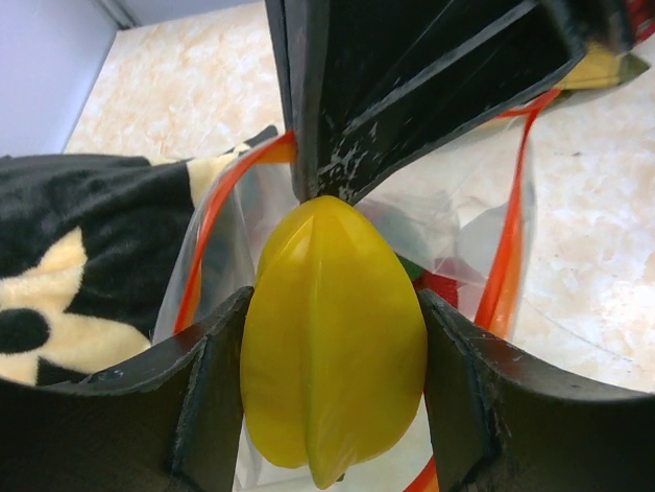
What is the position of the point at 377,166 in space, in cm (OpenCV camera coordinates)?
(1.4, -2.2, 11.3)

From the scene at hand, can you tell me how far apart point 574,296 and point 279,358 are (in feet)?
0.87

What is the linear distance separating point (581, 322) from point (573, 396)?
277mm

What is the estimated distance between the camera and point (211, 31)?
1.872 ft

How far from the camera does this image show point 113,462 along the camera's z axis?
6.0 centimetres

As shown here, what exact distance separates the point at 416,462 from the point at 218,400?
229 mm

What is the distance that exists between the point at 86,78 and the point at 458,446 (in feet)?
2.39

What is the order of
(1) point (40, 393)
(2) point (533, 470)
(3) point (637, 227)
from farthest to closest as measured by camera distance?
1. (3) point (637, 227)
2. (2) point (533, 470)
3. (1) point (40, 393)

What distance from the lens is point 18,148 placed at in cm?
54.5

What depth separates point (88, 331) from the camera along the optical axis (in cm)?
27.1

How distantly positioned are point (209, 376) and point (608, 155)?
0.36m

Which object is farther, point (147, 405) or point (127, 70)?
point (127, 70)

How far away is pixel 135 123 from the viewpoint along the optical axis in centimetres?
54.0

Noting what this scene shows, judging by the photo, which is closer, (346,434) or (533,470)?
(533,470)

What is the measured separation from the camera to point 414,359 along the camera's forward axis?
118mm

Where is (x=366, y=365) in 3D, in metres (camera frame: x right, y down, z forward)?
(0.011, 0.033, 0.112)

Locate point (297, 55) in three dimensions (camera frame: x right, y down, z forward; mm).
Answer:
(-6, -37, 79)

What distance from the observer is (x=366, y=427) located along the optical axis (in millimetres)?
121

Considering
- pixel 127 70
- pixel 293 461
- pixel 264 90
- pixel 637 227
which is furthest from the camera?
pixel 127 70

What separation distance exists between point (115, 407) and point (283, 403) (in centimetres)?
6.4

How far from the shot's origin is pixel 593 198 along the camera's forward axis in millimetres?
314

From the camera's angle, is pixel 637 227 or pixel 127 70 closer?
pixel 637 227

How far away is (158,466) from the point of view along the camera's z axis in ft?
0.23
